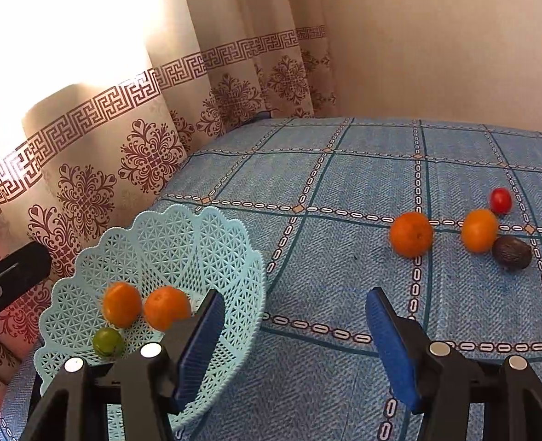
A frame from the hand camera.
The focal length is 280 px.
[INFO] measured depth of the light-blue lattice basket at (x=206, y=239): 0.251 metres
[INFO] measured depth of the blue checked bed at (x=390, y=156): 0.345 metres
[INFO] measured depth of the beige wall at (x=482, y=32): 0.604 metres
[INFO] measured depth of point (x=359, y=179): 0.315 metres
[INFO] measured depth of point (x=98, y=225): 0.421 metres
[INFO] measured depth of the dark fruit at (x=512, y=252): 0.161 metres
